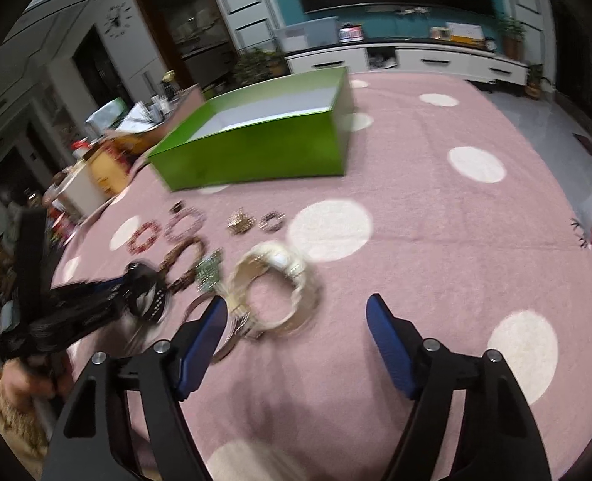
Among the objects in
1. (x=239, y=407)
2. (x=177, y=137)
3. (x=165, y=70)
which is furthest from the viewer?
(x=165, y=70)

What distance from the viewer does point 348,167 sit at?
0.809 feet

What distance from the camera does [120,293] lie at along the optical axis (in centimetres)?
16.0

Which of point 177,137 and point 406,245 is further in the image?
point 177,137

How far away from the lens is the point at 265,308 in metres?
0.172

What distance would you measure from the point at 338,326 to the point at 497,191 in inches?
7.95

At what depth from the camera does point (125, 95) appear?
7.140 feet

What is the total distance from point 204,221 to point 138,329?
14.3 centimetres

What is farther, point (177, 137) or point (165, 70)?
point (165, 70)

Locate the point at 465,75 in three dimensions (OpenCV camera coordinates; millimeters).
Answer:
(1299, -1261, 1124)

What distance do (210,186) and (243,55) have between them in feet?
6.528

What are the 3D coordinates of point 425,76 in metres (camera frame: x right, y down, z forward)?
(0.299, -0.376, 0.390)

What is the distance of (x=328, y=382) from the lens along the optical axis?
127 mm

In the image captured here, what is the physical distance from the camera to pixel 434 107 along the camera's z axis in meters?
0.292

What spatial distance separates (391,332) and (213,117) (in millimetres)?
477

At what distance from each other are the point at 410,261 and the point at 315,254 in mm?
75

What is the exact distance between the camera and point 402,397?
10.7 centimetres

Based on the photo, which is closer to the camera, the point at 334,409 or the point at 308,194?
the point at 334,409

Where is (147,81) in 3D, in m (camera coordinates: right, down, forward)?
(-1.823, -1.932, 1.995)

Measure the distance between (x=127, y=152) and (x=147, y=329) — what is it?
21.37 inches

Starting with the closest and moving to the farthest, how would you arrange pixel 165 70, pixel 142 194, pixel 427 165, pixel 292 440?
pixel 292 440, pixel 427 165, pixel 142 194, pixel 165 70

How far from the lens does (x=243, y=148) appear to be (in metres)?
0.240

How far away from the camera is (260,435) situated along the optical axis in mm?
113
